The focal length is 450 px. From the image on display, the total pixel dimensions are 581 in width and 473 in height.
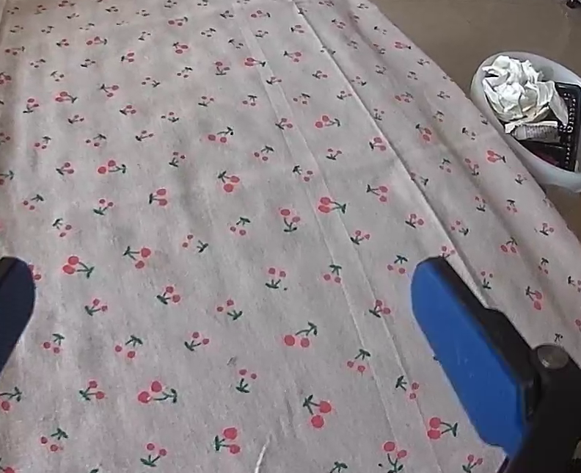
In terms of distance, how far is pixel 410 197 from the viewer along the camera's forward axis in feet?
0.97

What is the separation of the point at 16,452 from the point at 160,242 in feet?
0.48

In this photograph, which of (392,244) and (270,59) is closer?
(392,244)

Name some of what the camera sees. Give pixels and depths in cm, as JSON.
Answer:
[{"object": "table", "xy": [211, 128], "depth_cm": 30.6}]

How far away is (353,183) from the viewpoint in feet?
0.97

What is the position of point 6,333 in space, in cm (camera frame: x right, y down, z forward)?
(-6.3, 2.6, 8.8)

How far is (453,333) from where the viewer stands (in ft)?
0.32

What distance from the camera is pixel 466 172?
1.051 ft

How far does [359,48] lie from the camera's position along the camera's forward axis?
37.9cm

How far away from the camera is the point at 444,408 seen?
0.722ft

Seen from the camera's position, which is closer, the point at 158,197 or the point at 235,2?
the point at 158,197

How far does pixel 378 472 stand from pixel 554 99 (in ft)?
1.18

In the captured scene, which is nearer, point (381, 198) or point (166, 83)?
point (381, 198)

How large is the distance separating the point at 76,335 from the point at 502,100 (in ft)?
1.31

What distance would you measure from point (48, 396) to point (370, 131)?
0.27 m

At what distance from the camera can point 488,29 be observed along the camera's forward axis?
1.07m

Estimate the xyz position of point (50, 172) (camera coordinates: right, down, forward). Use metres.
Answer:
(-0.158, -0.038, 0.266)

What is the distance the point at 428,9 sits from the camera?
1.08 metres
